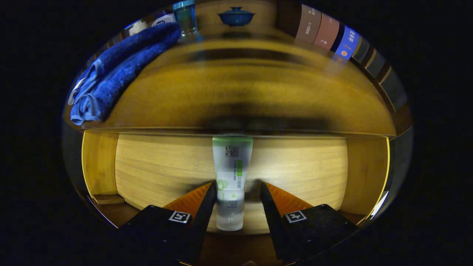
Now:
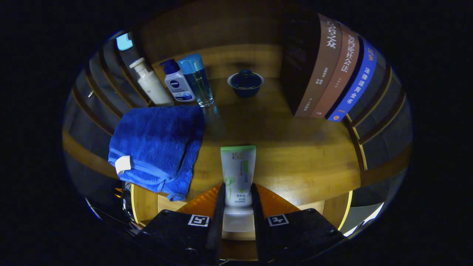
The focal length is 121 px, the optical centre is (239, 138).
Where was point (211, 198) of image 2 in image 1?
on the gripper
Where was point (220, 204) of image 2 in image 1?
on the gripper
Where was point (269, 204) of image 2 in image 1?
on the gripper
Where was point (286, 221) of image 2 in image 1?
on the gripper
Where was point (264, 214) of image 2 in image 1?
on the gripper
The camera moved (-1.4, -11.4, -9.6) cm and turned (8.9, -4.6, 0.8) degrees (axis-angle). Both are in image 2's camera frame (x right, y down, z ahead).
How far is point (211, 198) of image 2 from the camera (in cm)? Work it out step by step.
In image 1: it moves with the camera, so can't triangulate
Estimated depth ≈ 10.0 cm
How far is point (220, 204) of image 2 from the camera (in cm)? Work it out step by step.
In image 1: it moves with the camera, so can't triangulate
Estimated depth ≈ 8.8 cm
